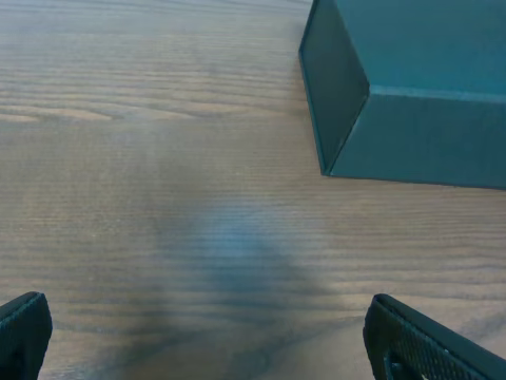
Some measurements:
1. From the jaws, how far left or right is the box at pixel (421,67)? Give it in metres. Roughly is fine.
0.14 metres to the right
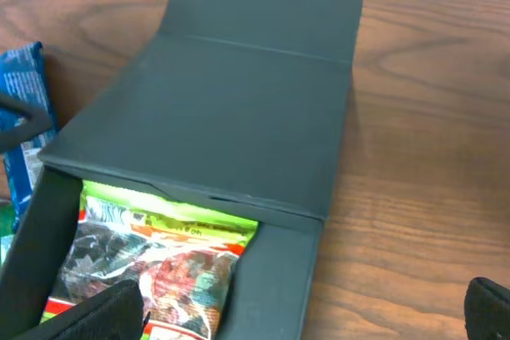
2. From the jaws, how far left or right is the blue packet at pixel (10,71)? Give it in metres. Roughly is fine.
0.26 metres to the left
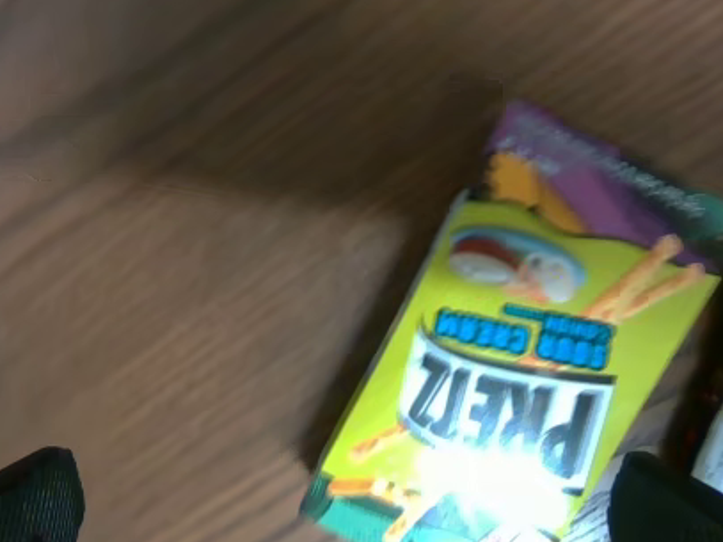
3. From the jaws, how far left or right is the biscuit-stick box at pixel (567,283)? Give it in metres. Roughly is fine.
0.07 metres to the right
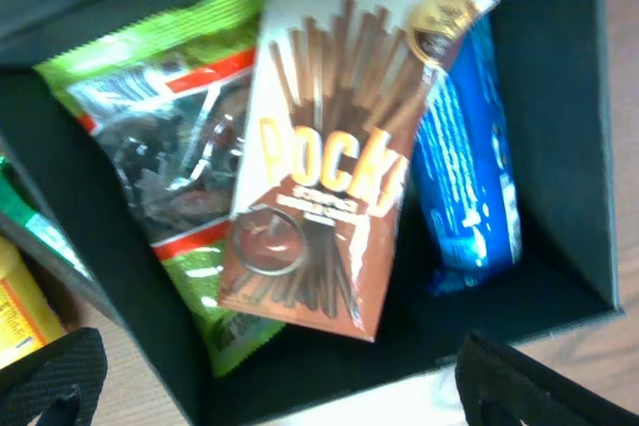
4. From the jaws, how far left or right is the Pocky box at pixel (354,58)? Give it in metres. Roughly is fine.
0.03 metres to the right
